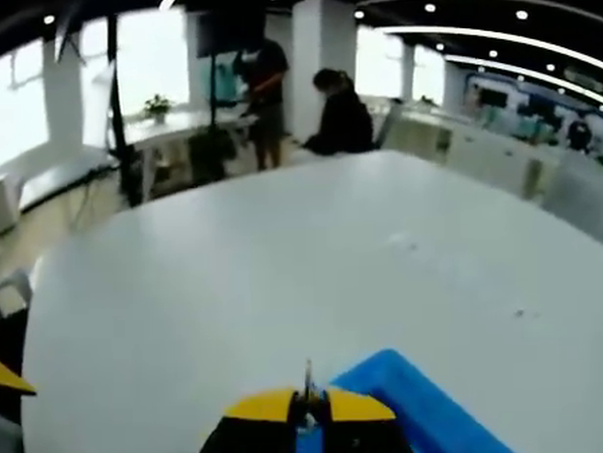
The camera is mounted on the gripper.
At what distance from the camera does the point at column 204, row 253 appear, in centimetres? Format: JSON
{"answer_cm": 42.7}

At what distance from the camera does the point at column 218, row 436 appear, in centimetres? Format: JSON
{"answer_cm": 6.0}

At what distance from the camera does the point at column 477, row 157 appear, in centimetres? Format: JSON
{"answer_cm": 201.1}

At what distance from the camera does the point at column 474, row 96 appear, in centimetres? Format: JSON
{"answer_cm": 349.8}

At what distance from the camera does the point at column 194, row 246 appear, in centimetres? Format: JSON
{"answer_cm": 44.5}

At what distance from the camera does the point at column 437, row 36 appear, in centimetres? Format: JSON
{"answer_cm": 399.2}

